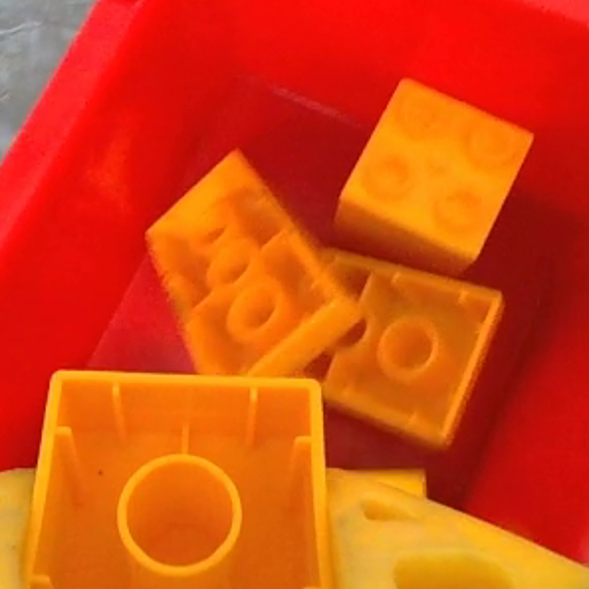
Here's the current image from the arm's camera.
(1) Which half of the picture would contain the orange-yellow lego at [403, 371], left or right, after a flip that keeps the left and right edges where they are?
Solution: Right.
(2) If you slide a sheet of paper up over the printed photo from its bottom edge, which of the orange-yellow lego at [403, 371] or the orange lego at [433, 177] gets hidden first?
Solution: The orange-yellow lego.
